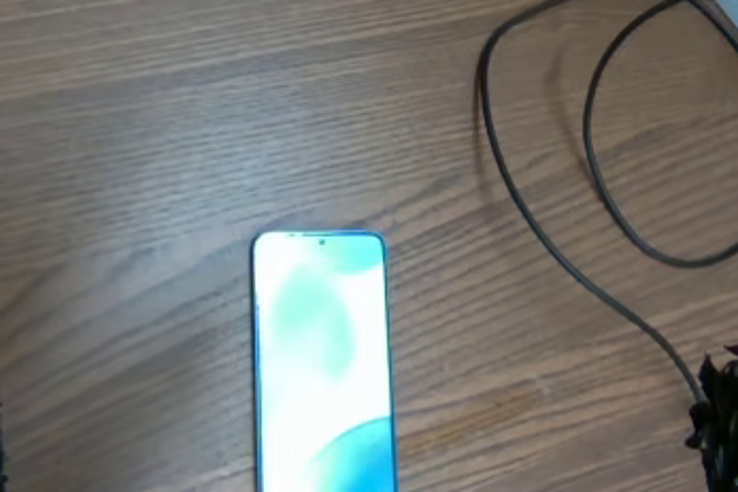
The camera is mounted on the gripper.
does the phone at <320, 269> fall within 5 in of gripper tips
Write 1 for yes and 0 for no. 0
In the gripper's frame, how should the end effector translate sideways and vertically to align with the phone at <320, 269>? left: 0.3 in, down: 5.8 in
